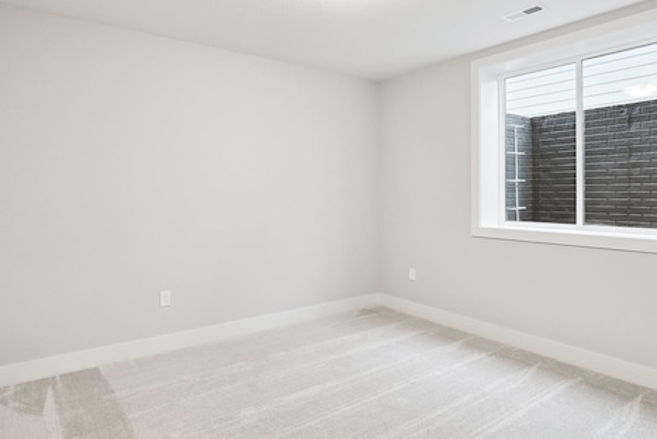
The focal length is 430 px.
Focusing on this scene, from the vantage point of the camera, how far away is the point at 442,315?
13.5 ft

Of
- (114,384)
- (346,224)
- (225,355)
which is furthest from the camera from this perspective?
(346,224)

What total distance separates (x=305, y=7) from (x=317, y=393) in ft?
8.14

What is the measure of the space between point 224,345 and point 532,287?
8.21 feet

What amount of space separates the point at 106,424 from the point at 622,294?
324 cm

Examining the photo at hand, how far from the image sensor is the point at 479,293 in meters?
3.82

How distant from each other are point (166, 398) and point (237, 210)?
1.65m

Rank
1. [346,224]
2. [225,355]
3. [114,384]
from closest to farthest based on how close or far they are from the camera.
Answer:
1. [114,384]
2. [225,355]
3. [346,224]

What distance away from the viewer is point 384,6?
9.14 ft

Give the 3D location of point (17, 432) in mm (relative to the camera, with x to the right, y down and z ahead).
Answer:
(-1603, 1094, 2257)

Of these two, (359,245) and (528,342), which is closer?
(528,342)

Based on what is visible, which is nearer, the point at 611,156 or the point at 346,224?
the point at 611,156

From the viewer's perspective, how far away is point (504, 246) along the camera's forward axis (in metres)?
3.61

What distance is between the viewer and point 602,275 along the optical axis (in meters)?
3.00

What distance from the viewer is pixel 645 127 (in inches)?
117

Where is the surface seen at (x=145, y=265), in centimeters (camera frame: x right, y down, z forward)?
(-141, 35, 333)

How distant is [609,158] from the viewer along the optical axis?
316cm

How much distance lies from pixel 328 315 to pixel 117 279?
203 cm

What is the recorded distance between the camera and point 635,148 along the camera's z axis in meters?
3.02

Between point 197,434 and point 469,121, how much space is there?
316 cm

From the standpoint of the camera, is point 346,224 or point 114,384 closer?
point 114,384

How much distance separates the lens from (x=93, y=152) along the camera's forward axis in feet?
10.1

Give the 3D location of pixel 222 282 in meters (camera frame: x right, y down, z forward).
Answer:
(-0.91, 0.53, 3.74)
